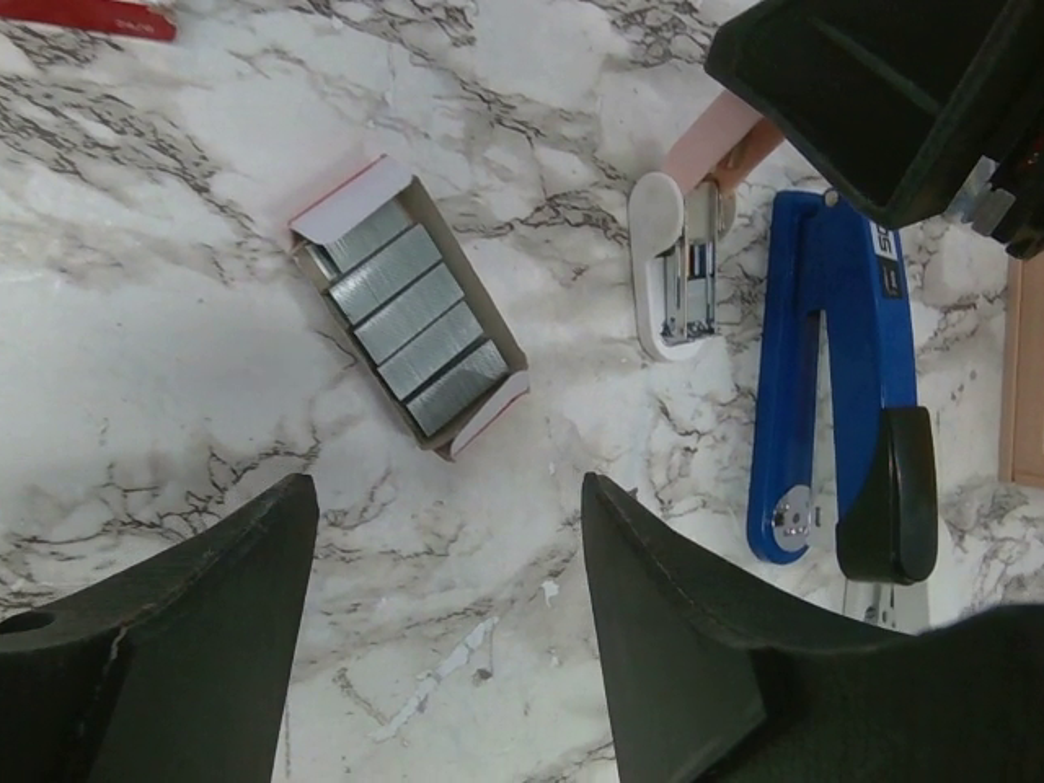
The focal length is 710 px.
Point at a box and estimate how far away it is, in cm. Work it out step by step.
Location: (385, 183)
Opposite edges: (337, 188), (488, 425)
Span in pixels = √((488 − 337)² + (425 − 188)²) = 281 px
Real span ≈ 7.8 cm
Distance from the camera = focal length × real span ÷ span in pixels = 710 × 7.8 ÷ 281 = 19.7 cm
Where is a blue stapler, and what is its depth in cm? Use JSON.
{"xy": [837, 276], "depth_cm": 26.1}
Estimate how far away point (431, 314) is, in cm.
21.0
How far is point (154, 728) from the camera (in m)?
0.07
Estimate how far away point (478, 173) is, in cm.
21.9
